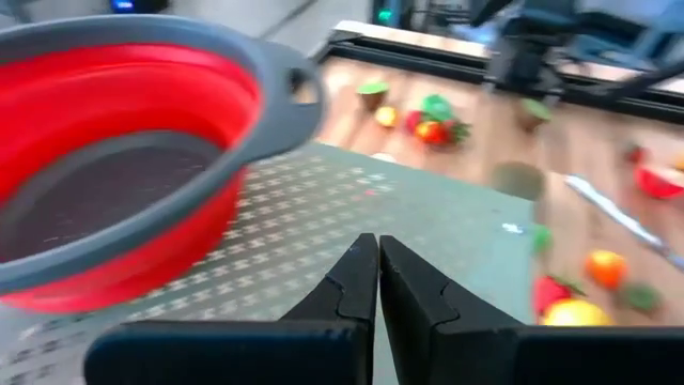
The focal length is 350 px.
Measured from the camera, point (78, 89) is 8.9 inches away.
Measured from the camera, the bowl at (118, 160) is 9.4 inches away.
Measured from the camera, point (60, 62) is 8.6 inches away.
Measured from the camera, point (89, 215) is 8.2 inches away.
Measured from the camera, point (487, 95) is 24.0 inches away.
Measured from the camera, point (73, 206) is 8.4 inches away.
